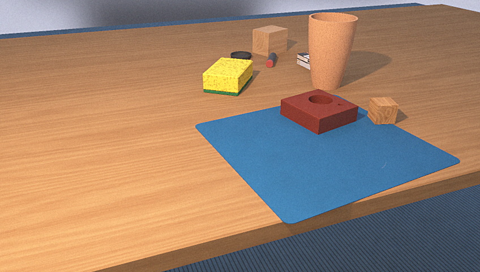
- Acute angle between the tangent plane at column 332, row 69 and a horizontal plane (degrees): 80
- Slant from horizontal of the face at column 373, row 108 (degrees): 90
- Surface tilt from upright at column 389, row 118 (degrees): 0
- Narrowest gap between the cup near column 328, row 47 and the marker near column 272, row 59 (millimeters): 118
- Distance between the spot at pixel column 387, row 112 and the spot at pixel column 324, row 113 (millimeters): 110
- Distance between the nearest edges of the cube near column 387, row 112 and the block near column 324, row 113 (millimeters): 26
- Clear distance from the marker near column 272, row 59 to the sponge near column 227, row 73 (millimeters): 76
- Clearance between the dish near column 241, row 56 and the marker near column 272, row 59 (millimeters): 44
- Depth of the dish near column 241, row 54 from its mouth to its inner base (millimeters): 7
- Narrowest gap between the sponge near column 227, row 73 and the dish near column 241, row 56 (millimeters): 104
